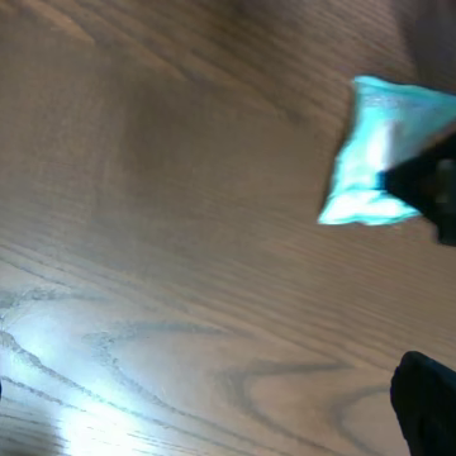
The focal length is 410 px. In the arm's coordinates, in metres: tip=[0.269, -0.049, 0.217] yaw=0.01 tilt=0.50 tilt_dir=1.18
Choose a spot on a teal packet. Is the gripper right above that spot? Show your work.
Teal packet: pixel (404, 113)
Where the gripper would land: (132, 271)
Error right in the picture ≈ 0.233 m
Error up in the picture ≈ 0.137 m
Picture right, in the arm's axes = (cos(yaw), sin(yaw)) = (cos(0.01), sin(0.01)) = (1.000, 0.010)
Picture up, in the arm's axes = (-sin(yaw), cos(yaw)) = (-0.010, 1.000)
Move = error right × picture right + error up × picture up = 0.233 × (1.000, 0.010) + 0.137 × (-0.010, 1.000) = (0.232, 0.139) m
Target = tip + move = (0.269, -0.049) + (0.232, 0.139) = (0.501, 0.090) m
Length of the move = √(0.232² + 0.139²) = 0.270 m
Lined up (within 0.02 m)? 0.270 ≥ 0.02, so no
